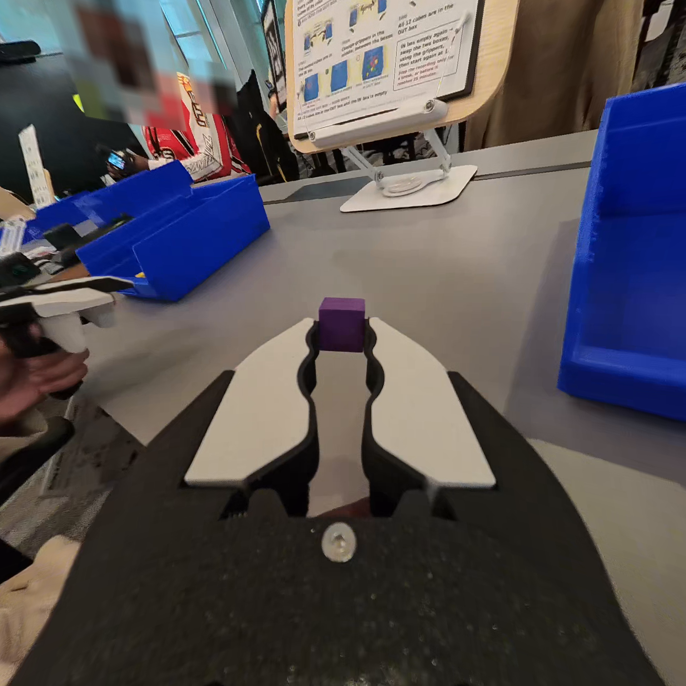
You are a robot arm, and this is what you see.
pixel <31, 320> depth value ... 265 mm
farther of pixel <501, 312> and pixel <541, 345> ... pixel <501, 312>
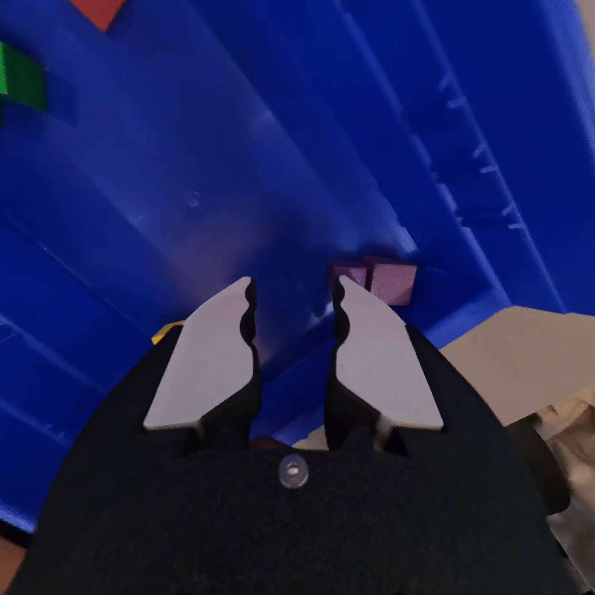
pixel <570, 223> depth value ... 74 mm
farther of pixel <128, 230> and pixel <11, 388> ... pixel <128, 230>
